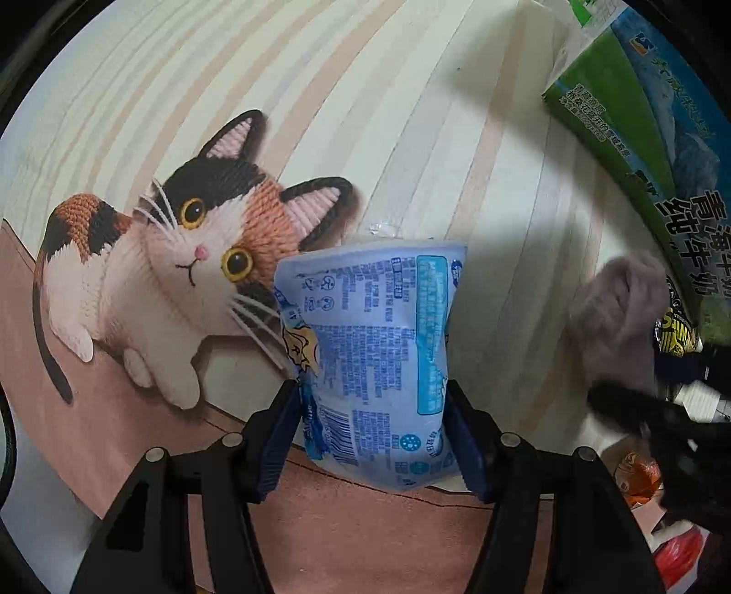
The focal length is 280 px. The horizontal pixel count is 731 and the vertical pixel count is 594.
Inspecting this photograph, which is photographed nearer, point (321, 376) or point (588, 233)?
point (321, 376)

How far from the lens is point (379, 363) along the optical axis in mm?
84

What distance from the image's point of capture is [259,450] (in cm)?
6.3

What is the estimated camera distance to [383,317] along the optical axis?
0.083 metres

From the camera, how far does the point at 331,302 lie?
8.6cm

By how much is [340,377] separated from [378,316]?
24mm

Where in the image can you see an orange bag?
(640, 475)

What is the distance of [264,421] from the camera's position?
0.246ft

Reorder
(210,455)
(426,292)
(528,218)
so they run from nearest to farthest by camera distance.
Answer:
(210,455)
(426,292)
(528,218)

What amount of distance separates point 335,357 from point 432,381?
1.24 inches

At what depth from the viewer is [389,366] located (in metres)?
0.084

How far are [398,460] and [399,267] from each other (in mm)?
65

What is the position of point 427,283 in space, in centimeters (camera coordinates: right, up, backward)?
(1.8, 0.7, -8.0)

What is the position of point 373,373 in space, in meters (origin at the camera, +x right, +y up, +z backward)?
(0.002, -0.020, -0.085)

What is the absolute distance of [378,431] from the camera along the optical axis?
0.087 metres

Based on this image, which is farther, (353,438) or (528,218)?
(528,218)

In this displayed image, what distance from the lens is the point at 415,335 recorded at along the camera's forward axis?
8.2 cm
